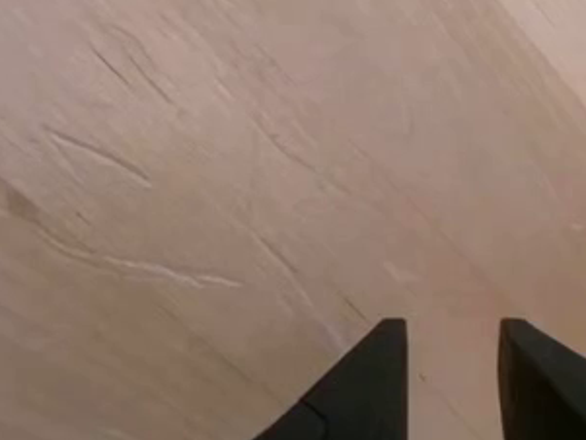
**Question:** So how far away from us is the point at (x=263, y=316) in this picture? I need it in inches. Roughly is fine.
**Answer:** around 5 inches

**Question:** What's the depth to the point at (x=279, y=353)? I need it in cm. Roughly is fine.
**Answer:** around 13 centimetres

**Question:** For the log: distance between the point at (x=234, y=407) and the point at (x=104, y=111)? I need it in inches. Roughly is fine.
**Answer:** around 2 inches

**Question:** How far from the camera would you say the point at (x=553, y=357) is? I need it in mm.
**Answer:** around 80 millimetres

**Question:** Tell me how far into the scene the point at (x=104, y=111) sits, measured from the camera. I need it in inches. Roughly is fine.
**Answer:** around 5 inches

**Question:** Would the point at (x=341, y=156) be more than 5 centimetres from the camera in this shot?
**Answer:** yes

